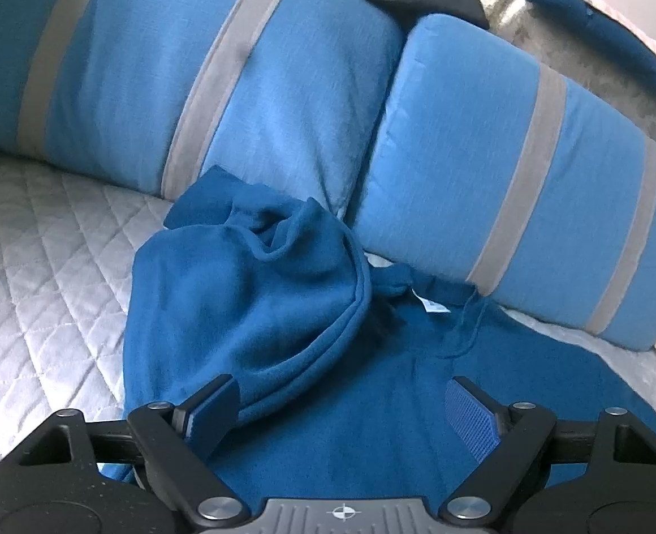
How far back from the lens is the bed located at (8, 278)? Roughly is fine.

27cm

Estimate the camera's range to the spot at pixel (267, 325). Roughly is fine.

28cm

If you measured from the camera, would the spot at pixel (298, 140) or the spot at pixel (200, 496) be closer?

the spot at pixel (200, 496)

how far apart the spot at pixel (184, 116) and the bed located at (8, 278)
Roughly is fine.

23cm

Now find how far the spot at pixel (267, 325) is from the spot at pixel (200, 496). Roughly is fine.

22cm

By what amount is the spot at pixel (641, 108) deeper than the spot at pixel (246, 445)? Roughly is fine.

30cm

